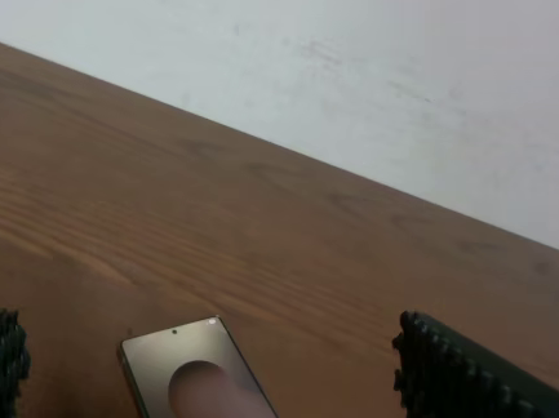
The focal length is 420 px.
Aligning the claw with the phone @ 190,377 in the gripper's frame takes 0.019 metres left and 0.145 metres down.
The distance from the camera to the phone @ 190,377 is 0.256 metres.
